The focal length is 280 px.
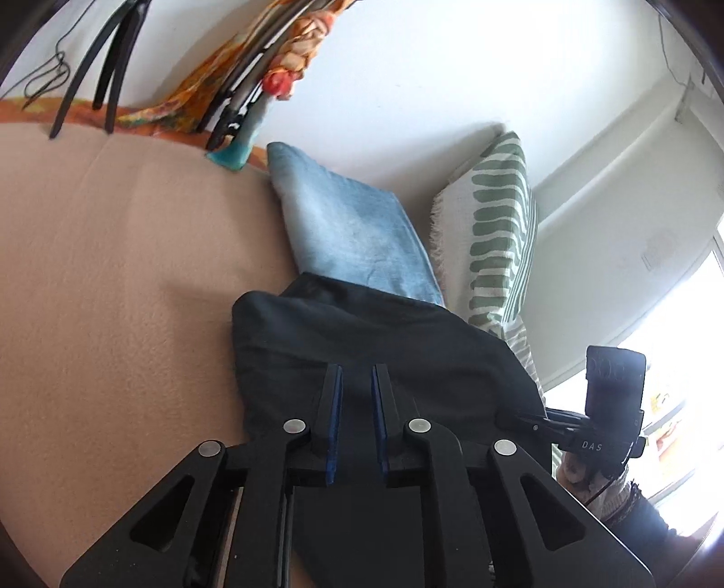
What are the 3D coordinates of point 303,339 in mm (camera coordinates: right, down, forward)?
(-44, 31, 226)

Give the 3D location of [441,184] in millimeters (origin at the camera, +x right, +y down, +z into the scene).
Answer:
(242, -338, 729)

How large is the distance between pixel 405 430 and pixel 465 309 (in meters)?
0.615

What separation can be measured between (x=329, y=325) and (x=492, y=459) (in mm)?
194

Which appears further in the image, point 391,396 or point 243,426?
point 243,426

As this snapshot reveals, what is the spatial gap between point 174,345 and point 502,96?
0.789 m

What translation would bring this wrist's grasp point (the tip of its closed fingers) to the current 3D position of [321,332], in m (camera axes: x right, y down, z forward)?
(-0.032, -0.008, 0.111)

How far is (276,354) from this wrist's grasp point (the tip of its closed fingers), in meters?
0.093

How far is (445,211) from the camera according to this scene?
655mm

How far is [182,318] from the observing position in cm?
17.7

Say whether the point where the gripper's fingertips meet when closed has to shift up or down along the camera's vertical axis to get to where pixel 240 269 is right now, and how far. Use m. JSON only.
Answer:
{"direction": "up", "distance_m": 0.065}

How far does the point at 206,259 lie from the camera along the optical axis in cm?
22.4

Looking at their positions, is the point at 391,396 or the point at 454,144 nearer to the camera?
the point at 391,396

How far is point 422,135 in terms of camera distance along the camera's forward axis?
1.780 ft

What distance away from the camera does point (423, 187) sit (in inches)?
28.01

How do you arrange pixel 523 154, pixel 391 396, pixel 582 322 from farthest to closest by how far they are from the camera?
pixel 582 322 > pixel 523 154 > pixel 391 396

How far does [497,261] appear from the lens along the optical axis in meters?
0.607

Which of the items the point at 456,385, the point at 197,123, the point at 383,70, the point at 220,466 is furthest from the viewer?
the point at 383,70

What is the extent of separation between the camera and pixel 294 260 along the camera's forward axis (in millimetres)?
310

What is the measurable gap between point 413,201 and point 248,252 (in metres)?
0.608

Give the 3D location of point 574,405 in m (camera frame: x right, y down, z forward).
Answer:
(1.364, 0.651, 1.269)

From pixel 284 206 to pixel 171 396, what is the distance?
244mm

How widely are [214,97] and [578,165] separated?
1.367 meters

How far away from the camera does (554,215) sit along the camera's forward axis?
3.283 feet

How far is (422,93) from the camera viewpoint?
1.430 ft

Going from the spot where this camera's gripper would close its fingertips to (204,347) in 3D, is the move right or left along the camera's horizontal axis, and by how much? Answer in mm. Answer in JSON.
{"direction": "left", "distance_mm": 110}

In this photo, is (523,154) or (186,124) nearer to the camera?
(186,124)
